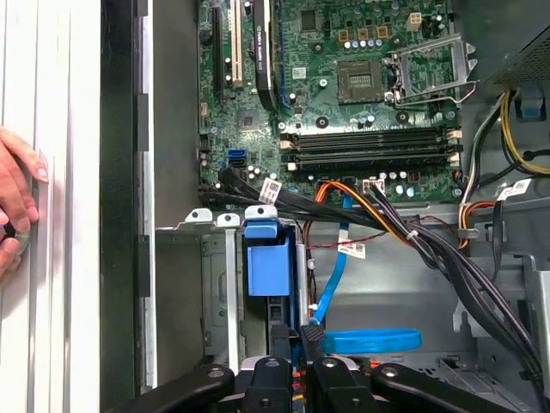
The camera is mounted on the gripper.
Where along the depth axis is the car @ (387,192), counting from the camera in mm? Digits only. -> Not in view.
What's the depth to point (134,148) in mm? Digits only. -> 178
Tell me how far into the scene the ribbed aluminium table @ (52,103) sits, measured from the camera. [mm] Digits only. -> 378
